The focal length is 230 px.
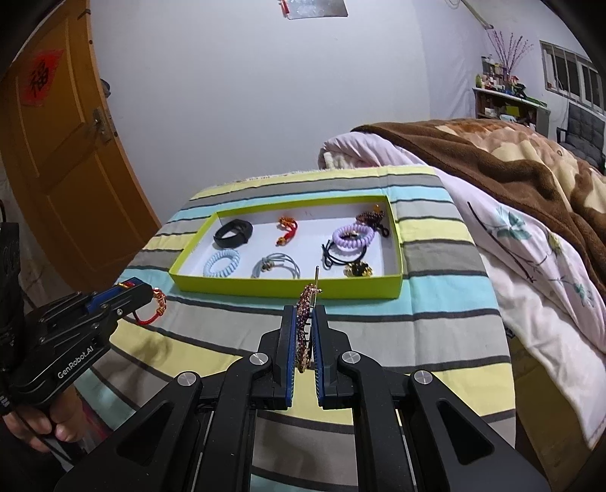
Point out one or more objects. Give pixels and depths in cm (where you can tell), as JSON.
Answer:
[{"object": "beaded bracelet", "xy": [304, 325]}, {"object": "green tray", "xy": [288, 288], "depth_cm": 23.1}, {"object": "red cord bracelet", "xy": [155, 308]}, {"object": "striped bedspread", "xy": [436, 302], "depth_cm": 19.6}]

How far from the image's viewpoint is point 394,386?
0.220 ft

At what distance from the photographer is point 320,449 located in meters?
0.13

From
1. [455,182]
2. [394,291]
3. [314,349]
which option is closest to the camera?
[314,349]

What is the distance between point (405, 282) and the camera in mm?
225

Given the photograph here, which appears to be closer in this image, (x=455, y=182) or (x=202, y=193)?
(x=455, y=182)

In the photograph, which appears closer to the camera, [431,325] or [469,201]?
[431,325]

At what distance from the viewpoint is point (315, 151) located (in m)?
1.38

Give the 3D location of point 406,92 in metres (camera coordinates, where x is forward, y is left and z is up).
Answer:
(1.250, -0.761, 1.166)

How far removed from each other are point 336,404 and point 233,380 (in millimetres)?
36

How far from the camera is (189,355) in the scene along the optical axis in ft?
0.69

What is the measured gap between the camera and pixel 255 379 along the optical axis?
7.2cm

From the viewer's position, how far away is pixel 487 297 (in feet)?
0.59

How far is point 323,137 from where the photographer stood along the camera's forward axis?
1335 millimetres

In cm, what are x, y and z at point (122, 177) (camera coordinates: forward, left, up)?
(80.5, 83.4, 35.8)

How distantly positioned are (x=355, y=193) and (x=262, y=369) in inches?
14.23

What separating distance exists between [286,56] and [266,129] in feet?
1.57

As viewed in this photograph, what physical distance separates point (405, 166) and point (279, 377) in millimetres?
479
